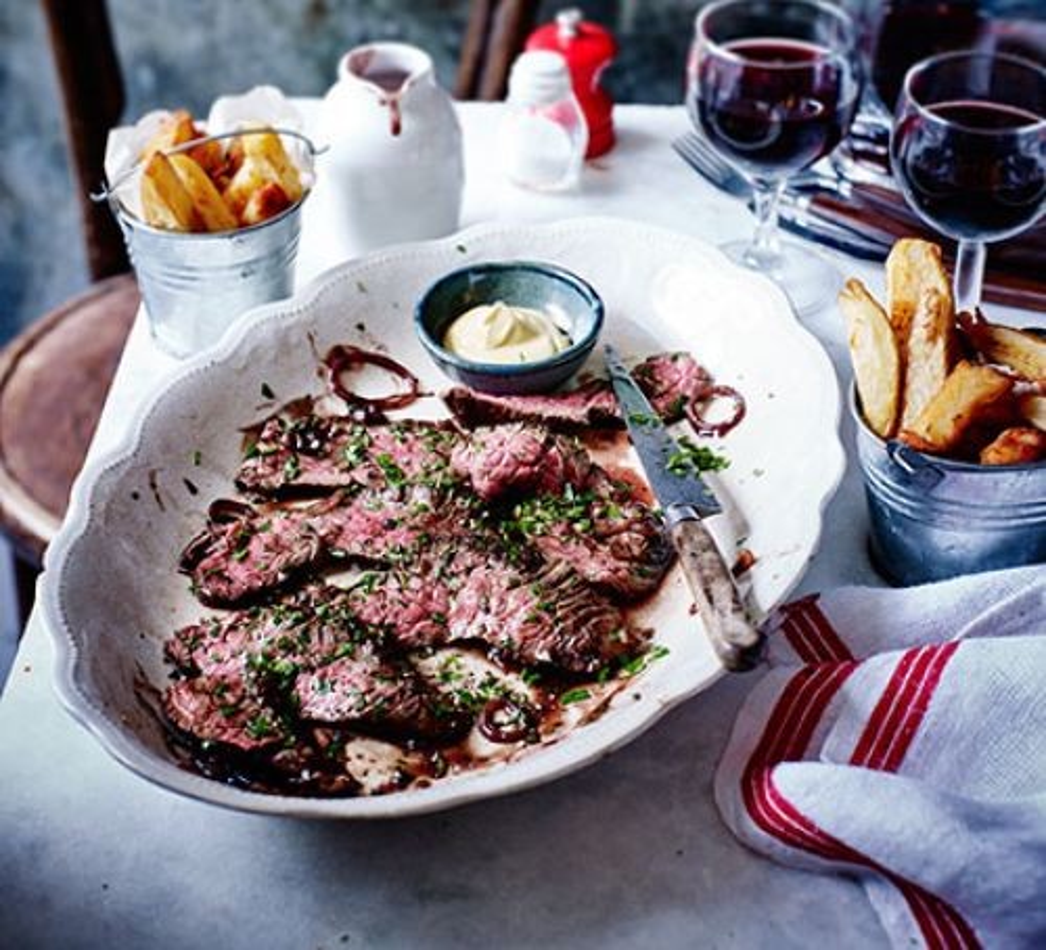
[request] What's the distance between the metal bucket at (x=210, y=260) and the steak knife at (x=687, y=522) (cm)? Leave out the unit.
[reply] 30
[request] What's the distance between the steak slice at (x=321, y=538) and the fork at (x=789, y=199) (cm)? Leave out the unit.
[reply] 39
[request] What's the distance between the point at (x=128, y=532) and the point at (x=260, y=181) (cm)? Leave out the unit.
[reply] 21
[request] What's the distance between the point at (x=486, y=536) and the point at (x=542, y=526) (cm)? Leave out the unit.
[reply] 3
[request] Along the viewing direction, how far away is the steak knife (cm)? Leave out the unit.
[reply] 96
